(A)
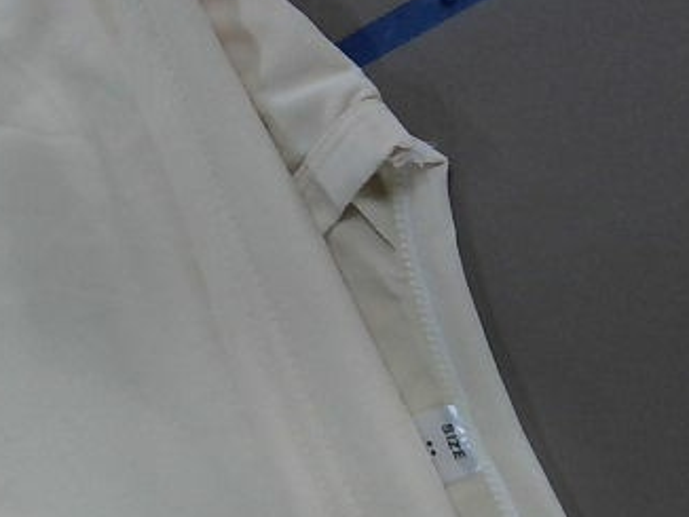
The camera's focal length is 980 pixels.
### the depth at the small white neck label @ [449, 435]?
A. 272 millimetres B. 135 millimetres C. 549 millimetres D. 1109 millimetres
A

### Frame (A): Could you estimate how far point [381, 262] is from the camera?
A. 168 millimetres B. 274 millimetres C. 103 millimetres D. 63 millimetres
B

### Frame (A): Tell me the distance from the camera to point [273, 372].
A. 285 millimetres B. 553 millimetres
A

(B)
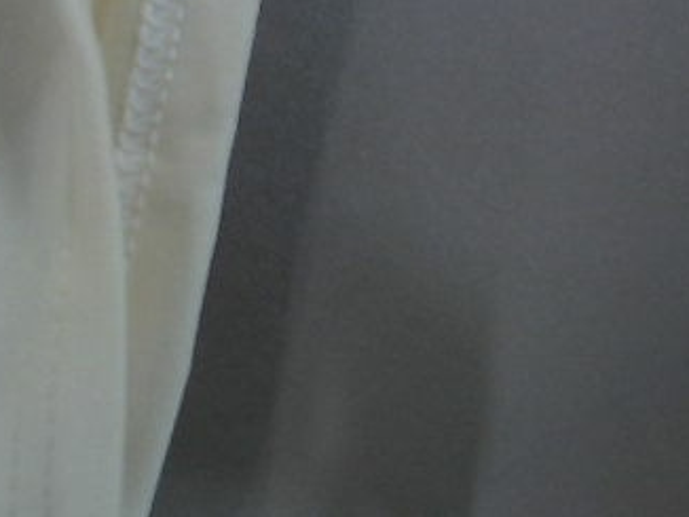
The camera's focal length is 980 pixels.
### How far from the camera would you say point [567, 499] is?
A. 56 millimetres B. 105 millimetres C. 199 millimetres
C

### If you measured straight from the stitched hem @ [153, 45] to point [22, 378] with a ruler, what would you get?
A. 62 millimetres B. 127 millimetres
A

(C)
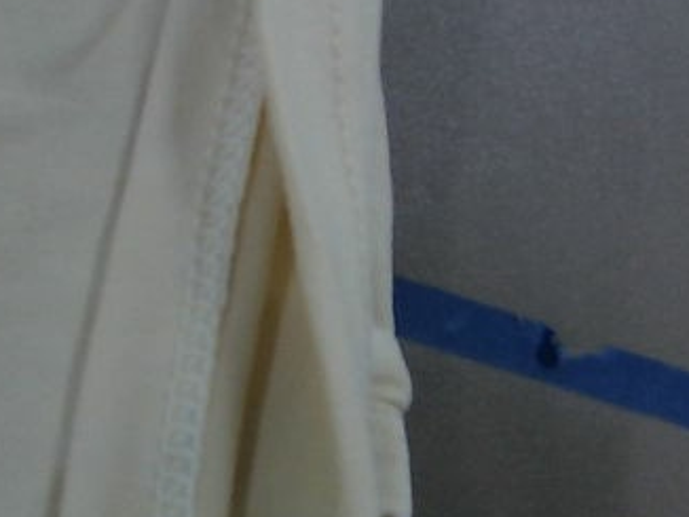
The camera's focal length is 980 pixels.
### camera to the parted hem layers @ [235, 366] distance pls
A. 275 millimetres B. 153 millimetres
B

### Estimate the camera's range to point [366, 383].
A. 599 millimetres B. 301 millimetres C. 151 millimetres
C

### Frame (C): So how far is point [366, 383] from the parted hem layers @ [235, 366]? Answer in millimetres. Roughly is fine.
21 millimetres

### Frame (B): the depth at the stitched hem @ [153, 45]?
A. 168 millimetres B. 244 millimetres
A

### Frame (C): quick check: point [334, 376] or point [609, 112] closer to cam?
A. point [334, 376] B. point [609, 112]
A

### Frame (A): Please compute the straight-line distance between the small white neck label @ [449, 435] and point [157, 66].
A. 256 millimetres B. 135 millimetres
B

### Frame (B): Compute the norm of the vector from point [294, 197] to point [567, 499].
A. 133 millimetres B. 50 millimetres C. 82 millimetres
C

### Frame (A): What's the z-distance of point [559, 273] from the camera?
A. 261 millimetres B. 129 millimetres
A

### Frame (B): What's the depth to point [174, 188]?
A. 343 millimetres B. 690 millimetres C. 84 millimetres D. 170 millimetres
D

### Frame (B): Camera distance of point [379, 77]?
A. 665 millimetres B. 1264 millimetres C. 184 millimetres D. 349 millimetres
C

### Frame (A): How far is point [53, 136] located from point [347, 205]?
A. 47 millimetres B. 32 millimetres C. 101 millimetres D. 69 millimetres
C

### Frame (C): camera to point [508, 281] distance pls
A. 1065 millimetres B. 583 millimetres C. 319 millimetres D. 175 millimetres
D

